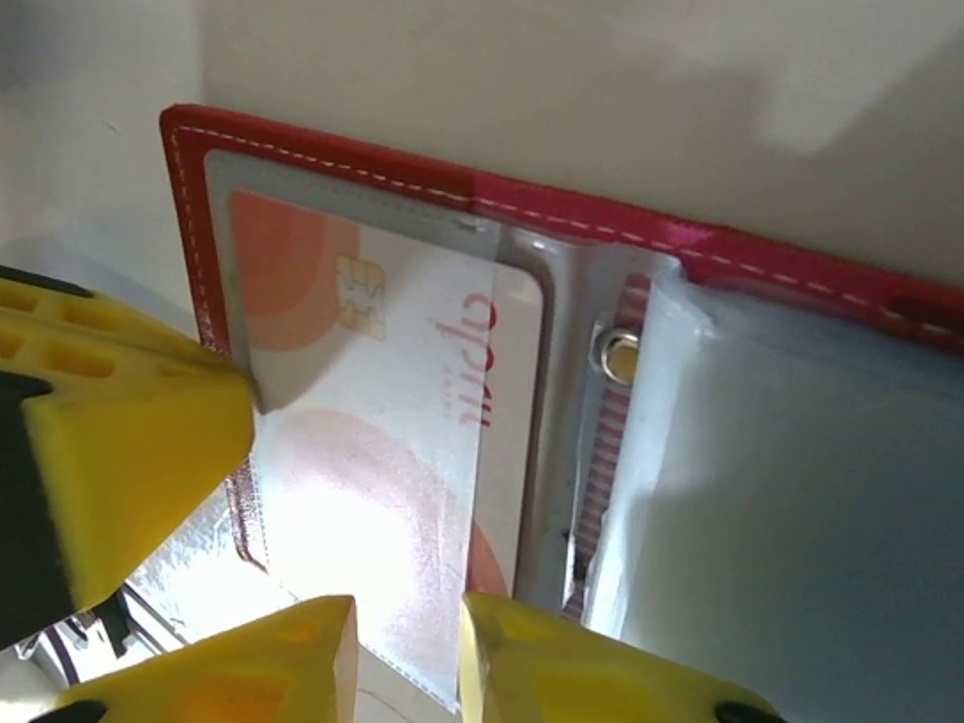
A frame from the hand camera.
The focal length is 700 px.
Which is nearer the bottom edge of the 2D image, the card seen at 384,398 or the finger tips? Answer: the finger tips
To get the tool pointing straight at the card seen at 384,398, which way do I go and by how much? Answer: 0.4 cm to the left, then 2.4 cm up
